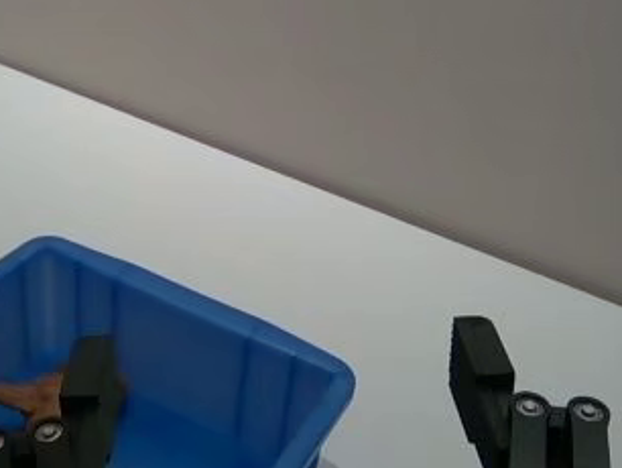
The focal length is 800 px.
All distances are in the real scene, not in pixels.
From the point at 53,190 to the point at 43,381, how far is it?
8.78 inches

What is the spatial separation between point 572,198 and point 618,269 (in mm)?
57

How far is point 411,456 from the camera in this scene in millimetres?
418

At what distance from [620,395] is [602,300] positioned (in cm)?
9.8

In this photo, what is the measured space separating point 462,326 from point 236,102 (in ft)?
1.564

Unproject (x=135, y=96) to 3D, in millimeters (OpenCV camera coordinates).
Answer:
(-152, -118, 675)

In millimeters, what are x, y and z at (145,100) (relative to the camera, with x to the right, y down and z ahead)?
(-142, -114, 671)

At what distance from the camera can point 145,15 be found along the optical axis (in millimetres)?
631

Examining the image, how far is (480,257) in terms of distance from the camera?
1.866 feet

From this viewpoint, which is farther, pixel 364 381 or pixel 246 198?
pixel 246 198

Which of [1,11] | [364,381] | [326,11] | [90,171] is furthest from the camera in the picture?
[1,11]

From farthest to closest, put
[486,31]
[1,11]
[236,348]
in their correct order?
[1,11]
[486,31]
[236,348]

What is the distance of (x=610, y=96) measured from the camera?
49.3cm

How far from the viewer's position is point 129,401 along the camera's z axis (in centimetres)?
41.3

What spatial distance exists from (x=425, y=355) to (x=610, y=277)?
15.5 centimetres

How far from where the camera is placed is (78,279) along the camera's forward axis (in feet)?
1.315

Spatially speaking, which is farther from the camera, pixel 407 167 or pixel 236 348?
pixel 407 167

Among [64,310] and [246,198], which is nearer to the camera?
[64,310]

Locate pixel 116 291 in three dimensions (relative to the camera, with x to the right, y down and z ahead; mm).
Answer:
(-95, 28, 392)

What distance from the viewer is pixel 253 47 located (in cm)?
59.8

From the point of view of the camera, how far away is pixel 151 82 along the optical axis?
26.02 inches

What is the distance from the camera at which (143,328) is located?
15.56 inches

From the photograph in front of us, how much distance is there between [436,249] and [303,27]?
18.4cm
